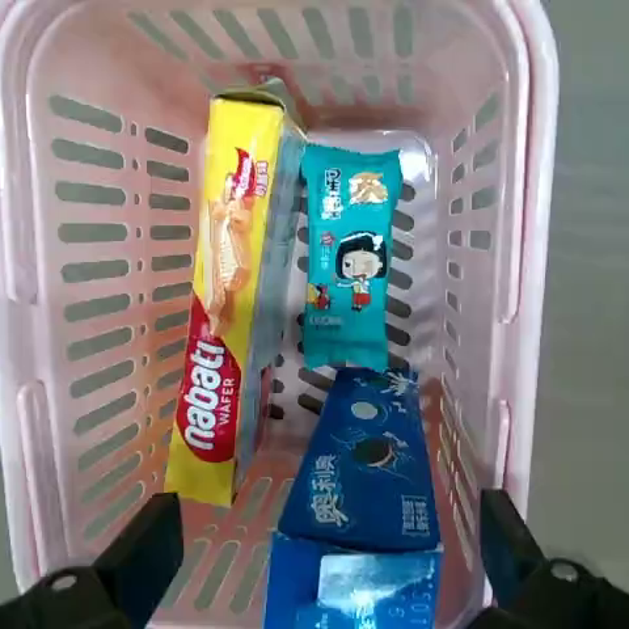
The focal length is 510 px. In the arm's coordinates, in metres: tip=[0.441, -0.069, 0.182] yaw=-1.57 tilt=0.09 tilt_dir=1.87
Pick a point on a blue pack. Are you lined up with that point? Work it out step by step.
Blue pack: at (357, 549)
Where the gripper would land: (372, 371)
Error right in the image ~ 0.006 m (as if seen from straight overhead; perspective puts the point's pixel left of the landing spot)
Error up in the image ~ -0.019 m
Image right, in the arm's axes = (cos(yaw), sin(yaw)) = (cos(-1.57), sin(-1.57)) = (0.001, -1.000)
Image up, in the arm's axes = (-sin(yaw), cos(yaw)) = (1.000, 0.001)
Move = error right * image right + error up * image up = 0.006 * (0.001, -1.000) + (-0.019) * (1.000, 0.001) = (-0.019, -0.006) m
Goal = tip + move = (0.441, -0.069) + (-0.019, -0.006) = (0.422, -0.075) m
Distance to move = sqrt((-0.019)**2 + (-0.006)**2) = 0.01992 m
Lined up (within 0.02 m)? 0.01992 < 0.02, so yes
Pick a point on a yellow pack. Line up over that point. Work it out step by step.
Yellow pack: at (254, 143)
Where the gripper would land: (372, 371)
Error right in the image ~ -0.046 m
Error up in the image ~ 0.120 m
Image right, in the arm's axes = (cos(yaw), sin(yaw)) = (cos(-1.57), sin(-1.57)) = (0.001, -1.000)
Image up, in the arm's axes = (-sin(yaw), cos(yaw)) = (1.000, 0.001)
Move = error right * image right + error up * image up = -0.046 * (0.001, -1.000) + 0.120 * (1.000, 0.001) = (0.120, 0.046) m
Goal = tip + move = (0.441, -0.069) + (0.120, 0.046) = (0.561, -0.023) m
Distance to move = sqrt(0.120**2 + 0.046**2) = 0.129 m
Lined up to begin with (within 0.02 m)? 0.129 >= 0.02, so no
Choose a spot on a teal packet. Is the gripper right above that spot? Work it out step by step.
Teal packet: at (354, 186)
Where the gripper would land: (372, 371)
Error right in the image ~ -0.008 m
Error up in the image ~ 0.107 m
Image right, in the arm's axes = (cos(yaw), sin(yaw)) = (cos(-1.57), sin(-1.57)) = (0.001, -1.000)
Image up, in the arm's axes = (-sin(yaw), cos(yaw)) = (1.000, 0.001)
Move = error right * image right + error up * image up = -0.008 * (0.001, -1.000) + 0.107 * (1.000, 0.001) = (0.107, 0.008) m
Goal = tip + move = (0.441, -0.069) + (0.107, 0.008) = (0.548, -0.061) m
Distance to move = sqrt(0.107**2 + 0.008**2) = 0.107 m
Lined up (within 0.02 m)? 0.107 >= 0.02, so no
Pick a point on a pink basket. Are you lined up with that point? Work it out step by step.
Pink basket: at (87, 92)
Where the gripper would land: (372, 371)
Error right in the image ~ -0.112 m
Error up in the image ~ 0.140 m
Image right, in the arm's axes = (cos(yaw), sin(yaw)) = (cos(-1.57), sin(-1.57)) = (0.001, -1.000)
Image up, in the arm's axes = (-sin(yaw), cos(yaw)) = (1.000, 0.001)
Move = error right * image right + error up * image up = -0.112 * (0.001, -1.000) + 0.140 * (1.000, 0.001) = (0.140, 0.112) m
Goal = tip + move = (0.441, -0.069) + (0.140, 0.112) = (0.581, 0.043) m
Distance to move = sqrt(0.140**2 + 0.112**2) = 0.179 m
Lined up (within 0.02 m)? 0.179 >= 0.02, so no
